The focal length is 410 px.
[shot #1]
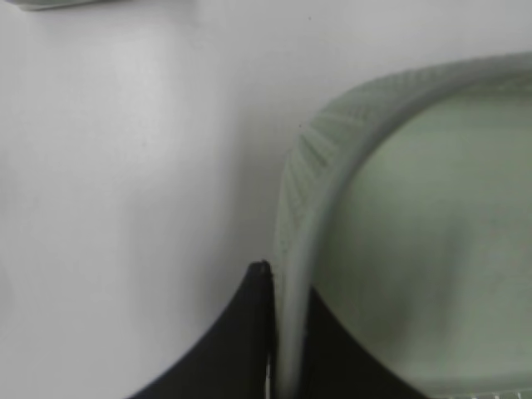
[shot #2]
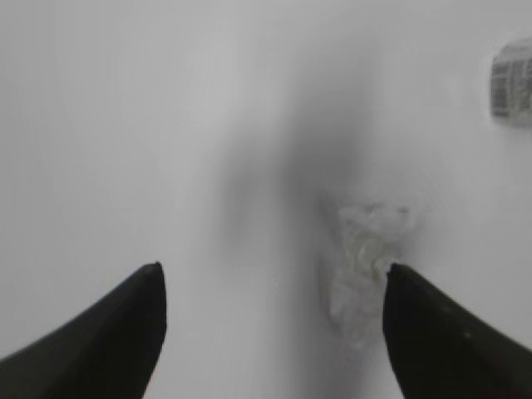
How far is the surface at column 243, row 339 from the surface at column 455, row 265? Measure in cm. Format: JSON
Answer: {"answer_cm": 15.0}
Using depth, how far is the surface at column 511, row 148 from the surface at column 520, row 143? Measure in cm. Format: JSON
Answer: {"answer_cm": 0.6}
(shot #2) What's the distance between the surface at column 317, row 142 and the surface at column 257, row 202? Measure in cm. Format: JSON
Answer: {"answer_cm": 5.4}
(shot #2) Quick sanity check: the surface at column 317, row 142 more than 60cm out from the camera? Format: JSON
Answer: {"answer": false}
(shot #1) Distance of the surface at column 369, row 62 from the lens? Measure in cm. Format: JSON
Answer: {"answer_cm": 20.3}
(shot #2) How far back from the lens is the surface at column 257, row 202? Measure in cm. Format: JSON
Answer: {"answer_cm": 26.4}
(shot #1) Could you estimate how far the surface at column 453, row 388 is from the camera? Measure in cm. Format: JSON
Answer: {"answer_cm": 20.2}
